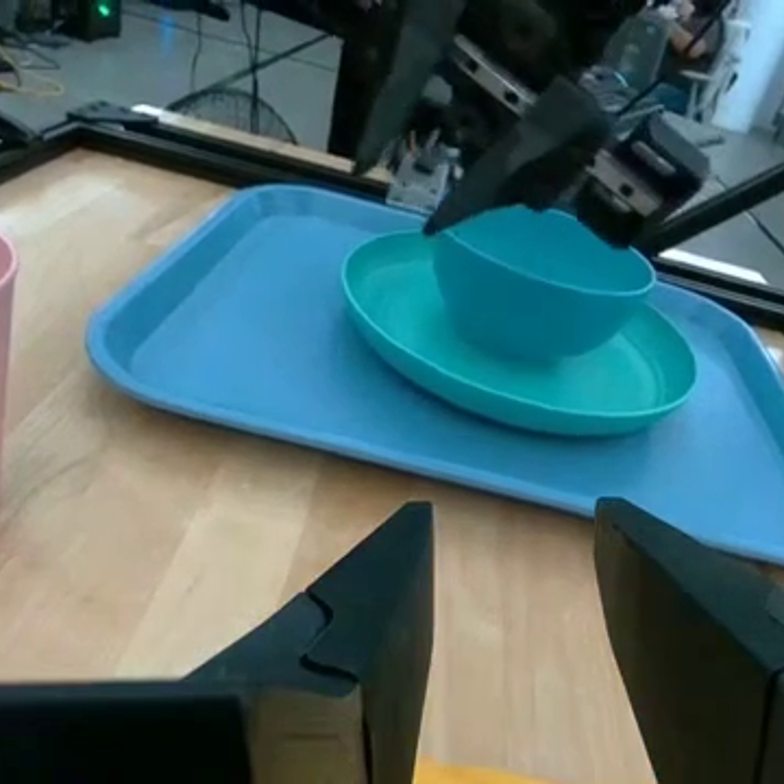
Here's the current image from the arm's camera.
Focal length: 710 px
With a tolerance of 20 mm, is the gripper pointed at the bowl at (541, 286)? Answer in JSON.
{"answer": false}
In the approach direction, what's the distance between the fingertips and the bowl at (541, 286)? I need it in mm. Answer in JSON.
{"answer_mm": 315}
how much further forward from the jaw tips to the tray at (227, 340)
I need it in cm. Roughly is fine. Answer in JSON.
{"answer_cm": 32}
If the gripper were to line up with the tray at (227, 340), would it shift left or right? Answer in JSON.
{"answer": "left"}
